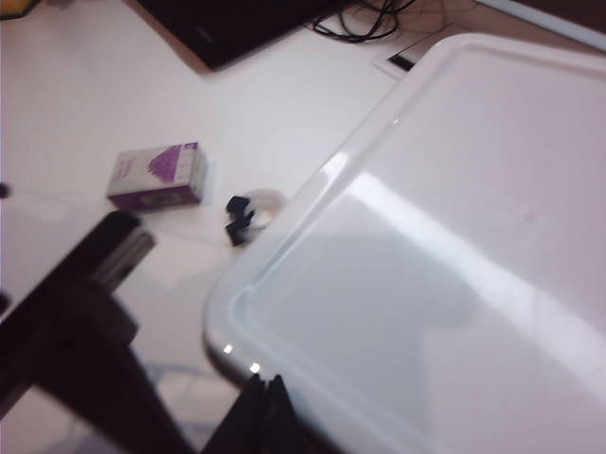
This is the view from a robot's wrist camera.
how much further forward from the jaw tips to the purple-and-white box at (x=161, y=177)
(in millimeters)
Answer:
Around 267 mm to go.
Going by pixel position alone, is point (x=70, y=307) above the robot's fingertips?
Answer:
Yes.
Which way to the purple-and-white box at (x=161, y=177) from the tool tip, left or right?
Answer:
My answer: left.
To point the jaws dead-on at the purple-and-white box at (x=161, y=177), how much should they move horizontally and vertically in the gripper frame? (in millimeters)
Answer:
Move the gripper 121 mm left and 74 mm down.
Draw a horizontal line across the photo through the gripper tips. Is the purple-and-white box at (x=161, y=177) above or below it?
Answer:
In the photo, the purple-and-white box at (x=161, y=177) is above the gripper tips.
